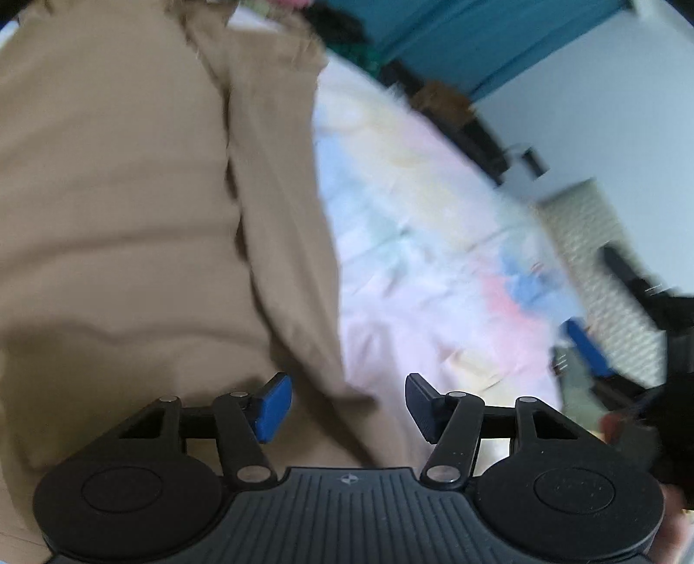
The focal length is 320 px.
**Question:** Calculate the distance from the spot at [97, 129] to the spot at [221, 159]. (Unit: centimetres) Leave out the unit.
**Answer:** 9.8

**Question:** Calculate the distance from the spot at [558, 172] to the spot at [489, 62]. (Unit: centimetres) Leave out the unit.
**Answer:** 86.1

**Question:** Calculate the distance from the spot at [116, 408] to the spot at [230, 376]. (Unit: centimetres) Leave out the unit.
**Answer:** 6.1

